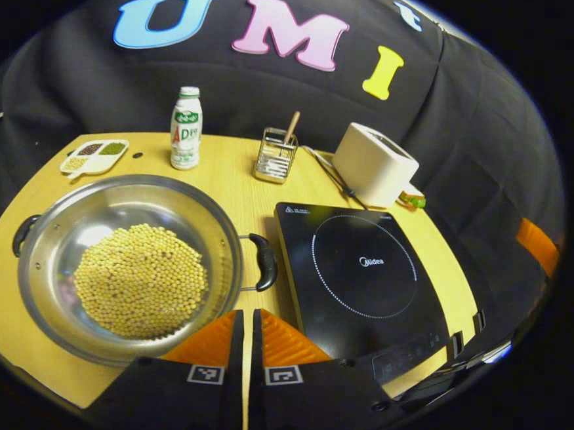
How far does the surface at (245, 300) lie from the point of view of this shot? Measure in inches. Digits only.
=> 9.4
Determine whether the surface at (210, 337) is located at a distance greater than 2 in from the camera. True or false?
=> True
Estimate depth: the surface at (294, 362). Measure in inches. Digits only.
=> 2.9
